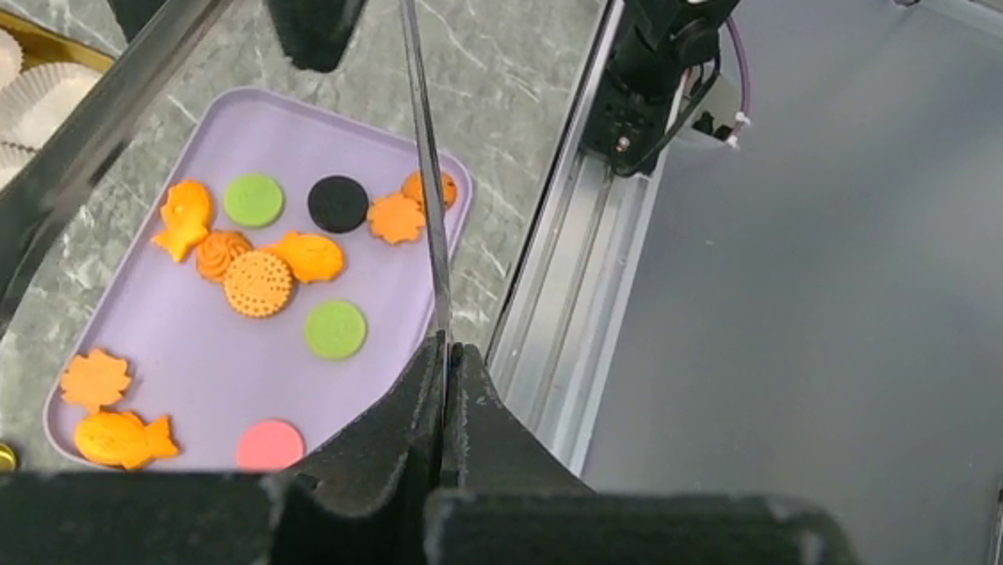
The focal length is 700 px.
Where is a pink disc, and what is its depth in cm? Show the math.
Location: (273, 446)
Edge pixels: (237, 448), (304, 442)
Span in pixels = sqrt((304 - 237)^2 + (448 - 442)^2) = 67 px
Real span ≈ 4.5 cm
Depth = focal length * real span / span in pixels = 700 * 4.5 / 67 = 47.0 cm
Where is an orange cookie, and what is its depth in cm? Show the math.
Location: (257, 282)
Edge pixels: (229, 303), (286, 265)
Span in pixels = sqrt((286 - 229)^2 + (303 - 265)^2) = 69 px
Real span ≈ 4.7 cm
Depth = focal length * real span / span in pixels = 700 * 4.7 / 69 = 47.7 cm
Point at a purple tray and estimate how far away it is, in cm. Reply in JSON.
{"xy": [212, 368], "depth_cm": 48.6}
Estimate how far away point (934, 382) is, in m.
0.591
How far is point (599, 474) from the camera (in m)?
0.510
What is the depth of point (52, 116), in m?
0.525
